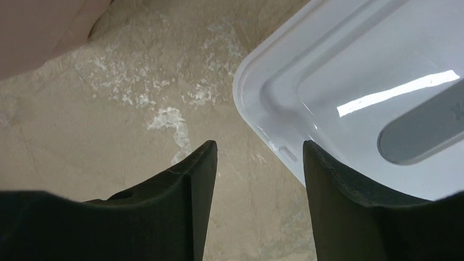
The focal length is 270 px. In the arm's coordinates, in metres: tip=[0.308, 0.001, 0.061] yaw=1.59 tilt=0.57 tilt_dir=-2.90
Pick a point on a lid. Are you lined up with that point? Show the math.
Lid: at (378, 79)
Spot straight below the gripper: (268, 120)
Offset right in the picture ≈ 0.069 m
Offset up in the picture ≈ 0.032 m
Picture right, in the arm's axes = (cos(yaw), sin(yaw)) = (cos(1.59), sin(1.59)) = (-0.019, 1.000)
Picture up, in the arm's axes = (-sin(yaw), cos(yaw)) = (-1.000, -0.019)
Move = offset right × picture right + offset up × picture up = 0.069 × (-0.019, 1.000) + 0.032 × (-1.000, -0.019) = (-0.033, 0.068) m
Goal = tip + move = (0.308, 0.001) + (-0.033, 0.068) = (0.275, 0.069) m
Length of the move = √((-0.033)² + 0.068²) = 0.076 m
Lined up (within 0.02 m)? 0.076 ≥ 0.02, so no
